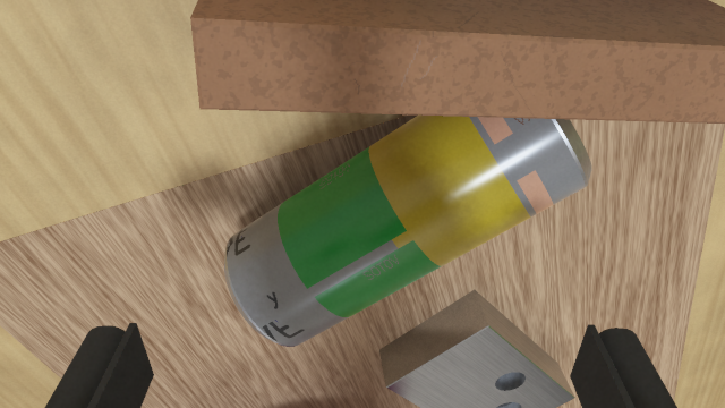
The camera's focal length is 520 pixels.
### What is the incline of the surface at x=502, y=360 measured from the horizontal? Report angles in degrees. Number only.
0

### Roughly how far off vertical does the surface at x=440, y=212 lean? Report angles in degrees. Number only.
69

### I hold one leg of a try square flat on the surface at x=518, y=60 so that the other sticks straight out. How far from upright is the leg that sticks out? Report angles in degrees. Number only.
0

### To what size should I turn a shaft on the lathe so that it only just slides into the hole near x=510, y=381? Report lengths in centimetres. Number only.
1.7

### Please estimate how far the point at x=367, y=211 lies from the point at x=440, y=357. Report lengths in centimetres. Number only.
12.2

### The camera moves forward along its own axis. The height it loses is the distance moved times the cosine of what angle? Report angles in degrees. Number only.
38

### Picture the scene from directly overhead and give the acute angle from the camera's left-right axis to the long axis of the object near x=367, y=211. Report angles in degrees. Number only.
34

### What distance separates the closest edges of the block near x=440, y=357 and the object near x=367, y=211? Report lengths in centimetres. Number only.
6.5

